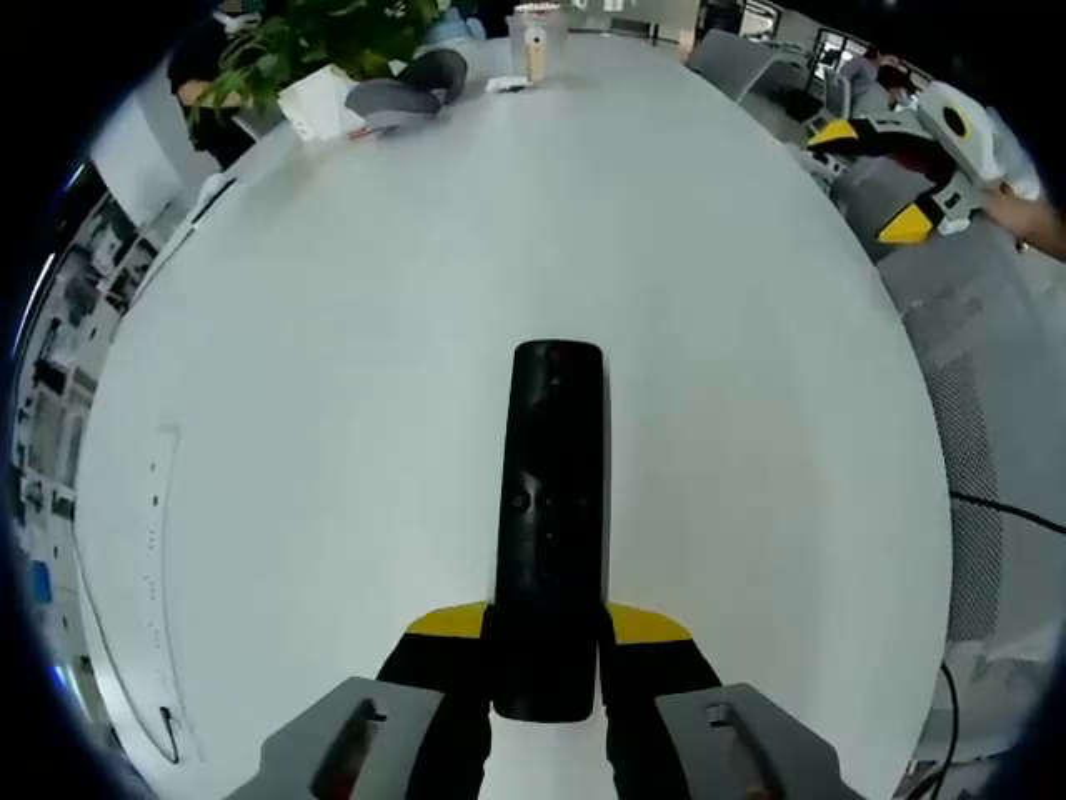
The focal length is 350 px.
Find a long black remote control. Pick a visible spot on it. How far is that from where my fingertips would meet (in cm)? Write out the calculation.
Where the fingertips would meet: pixel (544, 564), depth ≈ 12.4 cm
Long black remote control: pixel (542, 620), depth ≈ 10.0 cm
Forward = object depth − fingertip depth = 10.0 − 12.4 = -2.4 cm
Right of the fingertips ≈ -0.1 cm
Down from the fingertips ≈ 1.1 cm
Straight-line distance = √(forward² + right² + down²) = √((-2.4)² + (-0.1)² + 1.1²) = 2.6 cm
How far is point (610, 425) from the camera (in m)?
0.147
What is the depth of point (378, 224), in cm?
20.1
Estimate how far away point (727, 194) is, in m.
0.205
